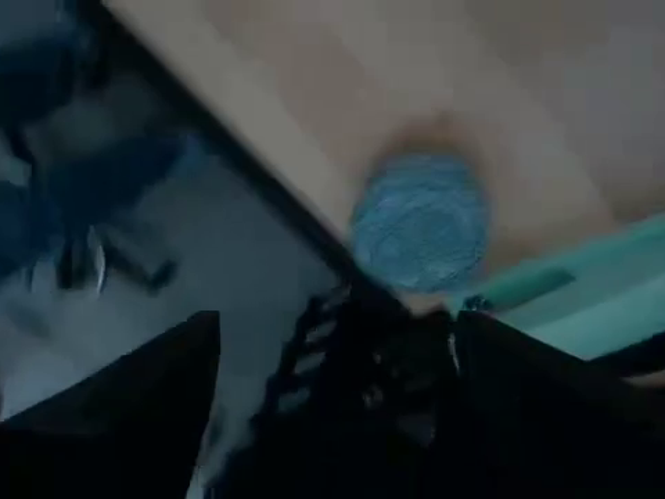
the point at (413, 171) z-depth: 19.5cm
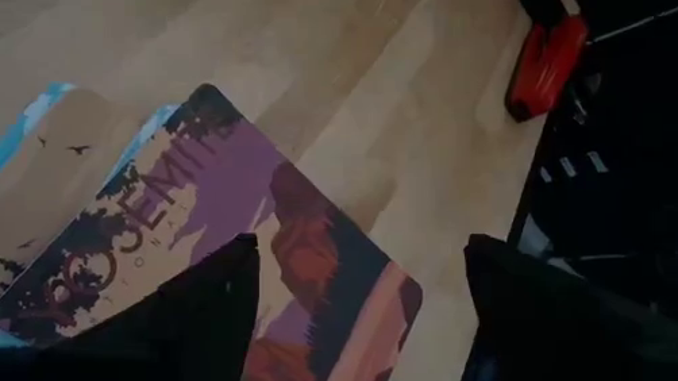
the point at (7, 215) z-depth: 19.6cm
